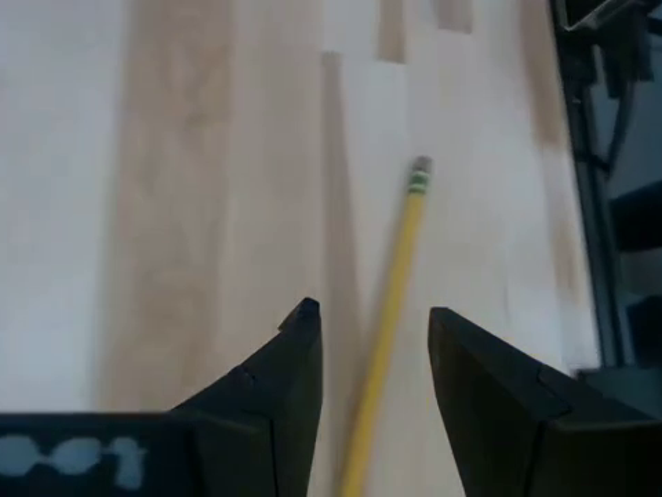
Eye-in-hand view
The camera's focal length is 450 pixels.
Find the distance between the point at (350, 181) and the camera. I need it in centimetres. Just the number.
21
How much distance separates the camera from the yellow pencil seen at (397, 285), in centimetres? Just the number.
20
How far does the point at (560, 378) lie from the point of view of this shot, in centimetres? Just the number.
7
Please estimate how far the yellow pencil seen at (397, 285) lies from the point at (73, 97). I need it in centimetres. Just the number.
16
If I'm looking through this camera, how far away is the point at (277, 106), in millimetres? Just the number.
209
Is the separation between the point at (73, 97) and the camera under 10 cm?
No.
